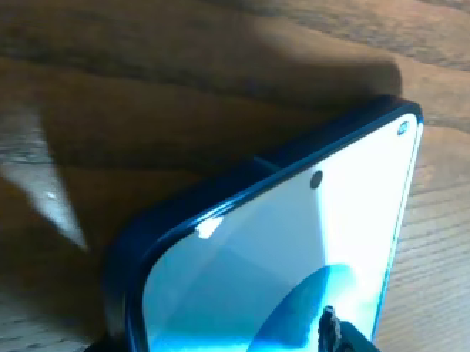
Question: How far laterally do the gripper fingers have to travel to be aligned with the phone (inches)?
Answer: 0.2 inches to the right

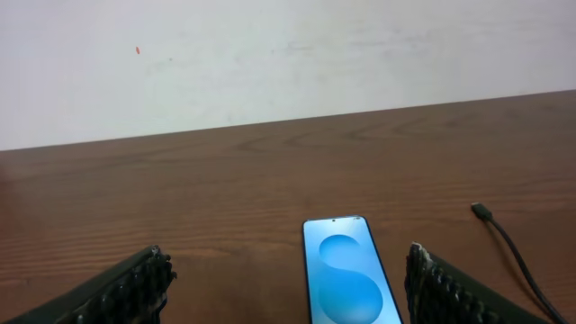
Question: How far laterally do the gripper fingers have to travel to be aligned with the phone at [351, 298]?
Options: 2.1 inches to the right | 2.1 inches to the left
Answer: 2.1 inches to the right

